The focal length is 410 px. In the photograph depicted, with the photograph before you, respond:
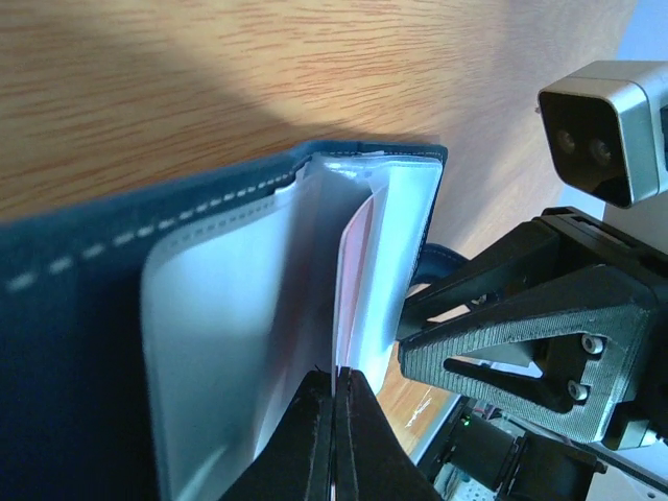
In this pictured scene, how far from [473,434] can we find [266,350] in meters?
0.418

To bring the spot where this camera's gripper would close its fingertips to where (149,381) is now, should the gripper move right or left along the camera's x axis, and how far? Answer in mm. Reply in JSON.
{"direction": "left", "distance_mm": 34}

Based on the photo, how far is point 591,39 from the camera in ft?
0.998

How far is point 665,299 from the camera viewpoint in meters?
0.125

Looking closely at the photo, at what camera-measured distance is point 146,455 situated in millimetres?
79

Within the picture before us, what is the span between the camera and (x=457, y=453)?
441 millimetres

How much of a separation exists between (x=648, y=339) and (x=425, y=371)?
71mm

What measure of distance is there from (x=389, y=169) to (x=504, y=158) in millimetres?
148

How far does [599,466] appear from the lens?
383 millimetres

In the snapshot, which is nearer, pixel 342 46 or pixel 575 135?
pixel 342 46

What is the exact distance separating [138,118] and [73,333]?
0.034m

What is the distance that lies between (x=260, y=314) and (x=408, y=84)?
7.8cm

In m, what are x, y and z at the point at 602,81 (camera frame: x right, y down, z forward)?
(0.087, -0.053, 0.130)

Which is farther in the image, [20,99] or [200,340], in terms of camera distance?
[200,340]

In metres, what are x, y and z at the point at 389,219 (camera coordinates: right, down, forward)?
(0.018, -0.009, 0.127)

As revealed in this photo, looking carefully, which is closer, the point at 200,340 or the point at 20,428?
the point at 20,428

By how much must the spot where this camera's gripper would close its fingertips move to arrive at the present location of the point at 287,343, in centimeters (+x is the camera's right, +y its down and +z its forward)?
(-1.2, -0.8, 1.4)

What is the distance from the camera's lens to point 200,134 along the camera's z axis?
0.231 feet

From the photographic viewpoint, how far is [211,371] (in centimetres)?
8.6

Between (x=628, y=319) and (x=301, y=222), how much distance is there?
108 mm

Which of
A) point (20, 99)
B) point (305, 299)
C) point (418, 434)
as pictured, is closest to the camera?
point (20, 99)

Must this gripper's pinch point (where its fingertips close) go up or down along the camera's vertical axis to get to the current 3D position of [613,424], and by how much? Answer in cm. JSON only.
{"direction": "down", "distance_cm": 3.0}

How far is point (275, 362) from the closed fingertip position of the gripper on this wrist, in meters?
0.020

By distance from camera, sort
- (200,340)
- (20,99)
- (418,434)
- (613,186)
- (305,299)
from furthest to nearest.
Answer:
1. (418,434)
2. (613,186)
3. (305,299)
4. (200,340)
5. (20,99)

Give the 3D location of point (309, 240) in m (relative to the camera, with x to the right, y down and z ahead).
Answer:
(-0.005, -0.002, 0.102)

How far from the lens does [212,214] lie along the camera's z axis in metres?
0.075

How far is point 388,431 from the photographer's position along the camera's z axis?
6.6cm
